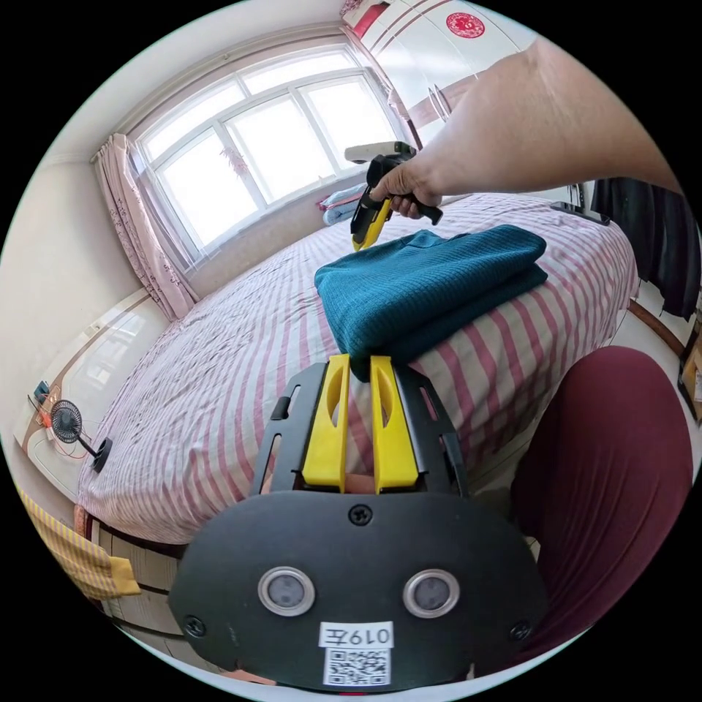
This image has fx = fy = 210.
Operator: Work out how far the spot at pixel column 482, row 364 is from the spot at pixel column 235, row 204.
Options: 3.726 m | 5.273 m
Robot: 3.726 m
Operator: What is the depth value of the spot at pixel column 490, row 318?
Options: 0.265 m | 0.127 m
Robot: 0.265 m
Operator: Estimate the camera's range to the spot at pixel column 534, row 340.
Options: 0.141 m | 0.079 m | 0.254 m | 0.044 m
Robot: 0.254 m
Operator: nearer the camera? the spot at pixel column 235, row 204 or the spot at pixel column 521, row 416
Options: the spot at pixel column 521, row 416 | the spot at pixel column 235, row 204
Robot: the spot at pixel column 521, row 416
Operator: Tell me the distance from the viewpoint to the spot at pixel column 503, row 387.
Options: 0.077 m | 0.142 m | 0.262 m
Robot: 0.262 m
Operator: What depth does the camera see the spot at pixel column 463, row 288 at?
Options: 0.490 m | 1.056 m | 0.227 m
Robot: 0.227 m
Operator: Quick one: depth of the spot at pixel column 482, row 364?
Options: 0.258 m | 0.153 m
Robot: 0.258 m
